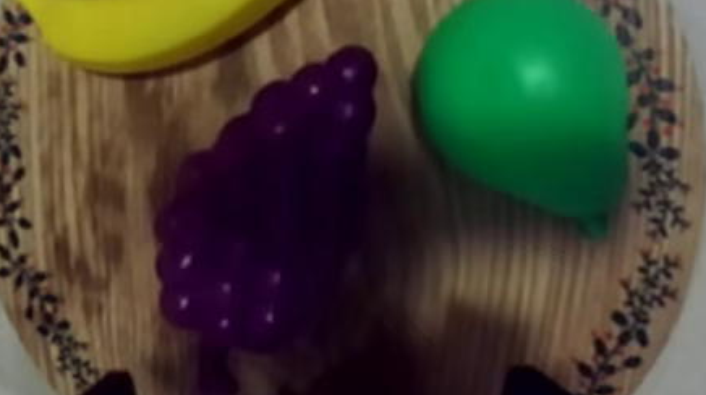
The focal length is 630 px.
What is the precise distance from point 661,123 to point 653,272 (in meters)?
0.06

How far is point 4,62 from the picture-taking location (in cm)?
26.5

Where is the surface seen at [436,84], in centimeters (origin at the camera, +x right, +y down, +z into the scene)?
(2.7, -3.6, 19.7)

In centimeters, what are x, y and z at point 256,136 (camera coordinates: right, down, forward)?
(-3.4, -2.2, 22.2)

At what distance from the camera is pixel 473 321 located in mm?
257

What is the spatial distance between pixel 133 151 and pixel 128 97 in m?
0.02

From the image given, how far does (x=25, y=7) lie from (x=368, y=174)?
0.550ft

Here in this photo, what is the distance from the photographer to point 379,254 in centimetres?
25.9

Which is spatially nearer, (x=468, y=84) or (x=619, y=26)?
(x=468, y=84)

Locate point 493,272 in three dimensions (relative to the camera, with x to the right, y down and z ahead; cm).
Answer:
(5.8, 3.0, 25.2)

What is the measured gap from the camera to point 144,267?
27.6cm

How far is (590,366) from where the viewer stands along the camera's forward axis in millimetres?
247

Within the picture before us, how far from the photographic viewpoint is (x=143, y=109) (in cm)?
26.5

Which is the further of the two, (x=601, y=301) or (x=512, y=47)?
(x=601, y=301)

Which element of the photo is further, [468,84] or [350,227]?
[350,227]

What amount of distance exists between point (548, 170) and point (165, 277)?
141 mm

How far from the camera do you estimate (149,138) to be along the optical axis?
0.27 metres

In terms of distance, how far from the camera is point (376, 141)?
25.1cm

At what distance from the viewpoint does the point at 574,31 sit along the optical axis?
0.19 metres

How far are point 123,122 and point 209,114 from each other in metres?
0.04

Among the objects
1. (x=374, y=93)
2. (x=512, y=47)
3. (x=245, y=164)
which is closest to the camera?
(x=512, y=47)

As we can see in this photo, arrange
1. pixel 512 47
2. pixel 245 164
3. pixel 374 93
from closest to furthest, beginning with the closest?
pixel 512 47, pixel 245 164, pixel 374 93

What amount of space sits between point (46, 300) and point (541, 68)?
24.8 centimetres
